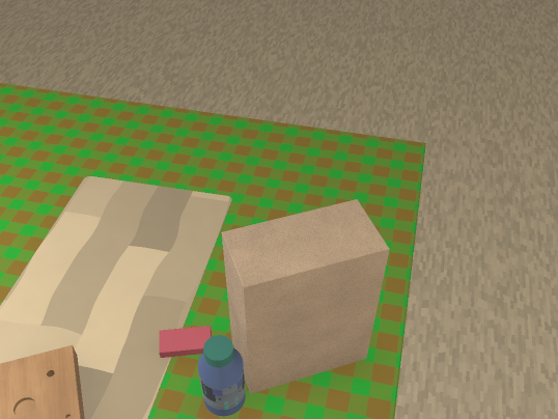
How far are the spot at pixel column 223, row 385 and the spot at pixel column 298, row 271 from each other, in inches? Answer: About 6 in.
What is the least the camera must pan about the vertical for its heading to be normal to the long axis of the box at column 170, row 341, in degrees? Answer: About 7 degrees.
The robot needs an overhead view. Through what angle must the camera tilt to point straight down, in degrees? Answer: About 46 degrees.
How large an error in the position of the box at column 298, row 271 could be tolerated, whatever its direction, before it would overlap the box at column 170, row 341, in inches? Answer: About 1 in.
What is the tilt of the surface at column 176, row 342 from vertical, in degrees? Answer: About 90 degrees.
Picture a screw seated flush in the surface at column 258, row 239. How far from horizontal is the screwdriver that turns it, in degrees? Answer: About 90 degrees.
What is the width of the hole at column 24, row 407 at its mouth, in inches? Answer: About 1 in.
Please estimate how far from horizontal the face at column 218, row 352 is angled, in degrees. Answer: About 0 degrees.
